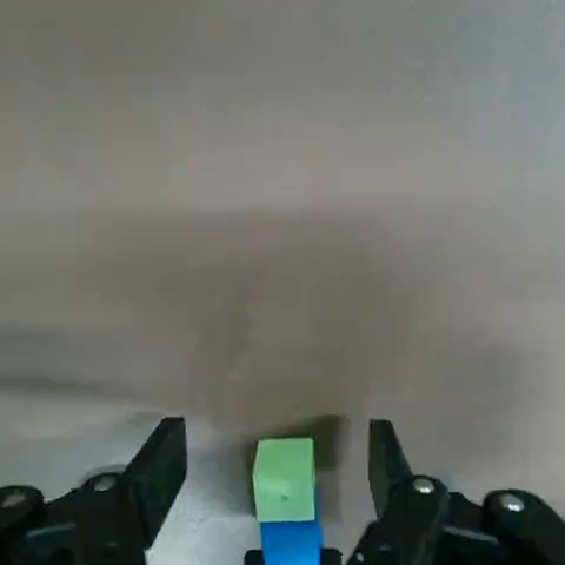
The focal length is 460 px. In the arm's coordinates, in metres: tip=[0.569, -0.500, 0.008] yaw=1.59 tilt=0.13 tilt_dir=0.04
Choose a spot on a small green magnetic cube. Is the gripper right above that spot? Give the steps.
Small green magnetic cube: at (284, 464)
Where the gripper would land: (279, 437)
Gap right in the picture ≈ 0.002 m
Gap up in the picture ≈ -0.004 m
Picture right, in the arm's axes = (cos(yaw), sin(yaw)) = (cos(1.59), sin(1.59)) = (-0.019, 1.000)
Picture up, in the arm's axes = (-sin(yaw), cos(yaw)) = (-1.000, -0.019)
Move = gap right × picture right + gap up × picture up = 0.002 × (-0.019, 1.000) + (-0.004) × (-1.000, -0.019) = (0.004, 0.002) m
New position = tip + move = (0.569, -0.500) + (0.004, 0.002) = (0.573, -0.498) m
Length of the move = √(0.004² + 0.002²) = 0.004 m
Lined up (within 0.02 m)? 0.004 < 0.02, so yes
